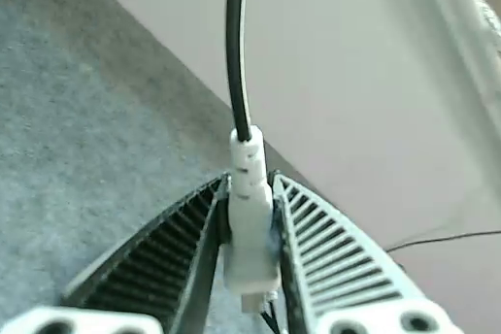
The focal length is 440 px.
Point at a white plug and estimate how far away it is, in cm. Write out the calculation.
Position in the image: (252, 262)
Edges: (229, 221), (272, 217)
Span in the image = √((272 - 229)² + (221 - 217)²) = 43 px
Actual span ≈ 1.2 cm
Distance from the camera = focal length · actual span / span in the image = 440 · 1.2 / 43 = 12.3 cm
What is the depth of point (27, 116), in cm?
25.9
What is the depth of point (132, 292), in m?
0.085
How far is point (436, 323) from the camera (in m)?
0.075
